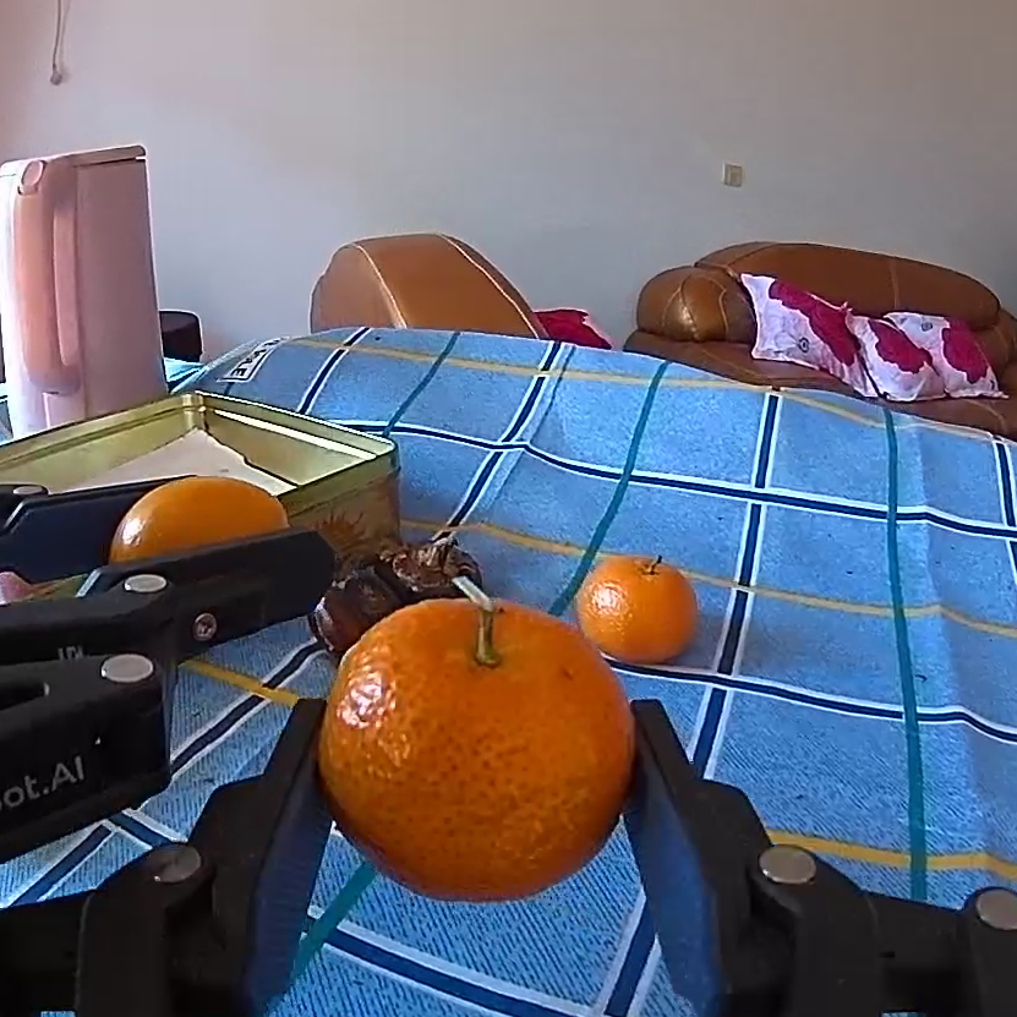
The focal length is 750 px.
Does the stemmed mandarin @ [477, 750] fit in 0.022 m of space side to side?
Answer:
No.
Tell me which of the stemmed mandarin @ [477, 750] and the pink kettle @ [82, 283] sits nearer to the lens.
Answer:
The stemmed mandarin.
